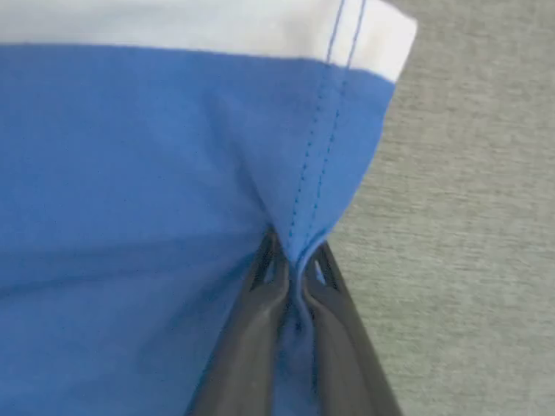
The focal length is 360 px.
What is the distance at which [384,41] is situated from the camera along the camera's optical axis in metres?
0.10

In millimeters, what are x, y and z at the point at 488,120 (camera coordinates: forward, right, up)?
(103, 61, 25)

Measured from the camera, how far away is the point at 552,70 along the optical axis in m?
0.10

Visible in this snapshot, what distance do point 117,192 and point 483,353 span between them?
0.12 meters

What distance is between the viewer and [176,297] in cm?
10.1

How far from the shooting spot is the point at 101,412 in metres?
0.10

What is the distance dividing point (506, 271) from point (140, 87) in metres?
0.12

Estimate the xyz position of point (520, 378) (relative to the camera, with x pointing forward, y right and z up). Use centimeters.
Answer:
(11.6, 7.9, -5.5)

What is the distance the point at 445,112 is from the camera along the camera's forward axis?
10.2cm

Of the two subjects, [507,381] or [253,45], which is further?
[507,381]

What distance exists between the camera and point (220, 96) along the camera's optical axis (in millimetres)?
95

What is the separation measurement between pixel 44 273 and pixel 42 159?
0.03 metres

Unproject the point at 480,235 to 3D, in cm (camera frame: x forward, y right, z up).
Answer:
(10.8, 6.0, -0.8)

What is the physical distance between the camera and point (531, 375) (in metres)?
0.12

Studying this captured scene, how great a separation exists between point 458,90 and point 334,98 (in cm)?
3.8

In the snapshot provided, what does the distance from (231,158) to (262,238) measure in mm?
23

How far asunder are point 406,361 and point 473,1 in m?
0.11

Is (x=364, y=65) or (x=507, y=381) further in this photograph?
(x=507, y=381)

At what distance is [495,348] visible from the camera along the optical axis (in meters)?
0.11

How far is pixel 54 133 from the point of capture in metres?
0.09
